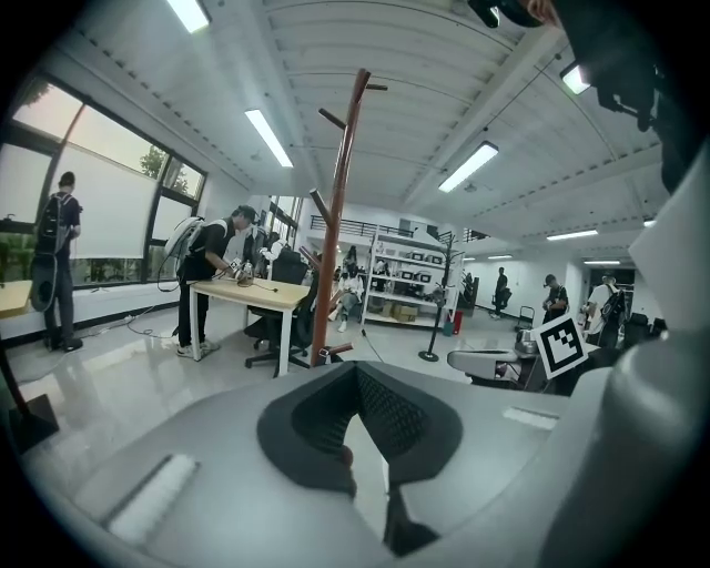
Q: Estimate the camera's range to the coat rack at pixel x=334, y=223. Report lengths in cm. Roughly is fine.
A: The coat rack at pixel x=334, y=223 sits about 38 centimeters away.
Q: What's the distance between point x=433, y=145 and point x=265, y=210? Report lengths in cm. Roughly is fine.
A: Approximately 463 centimeters.
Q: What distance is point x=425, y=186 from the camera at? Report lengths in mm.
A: Roughly 2854 millimeters from the viewpoint.
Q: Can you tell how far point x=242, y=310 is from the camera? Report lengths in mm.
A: Somewhere near 2686 millimeters.
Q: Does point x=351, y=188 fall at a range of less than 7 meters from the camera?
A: Yep
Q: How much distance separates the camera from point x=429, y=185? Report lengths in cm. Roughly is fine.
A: 278 centimeters or so.
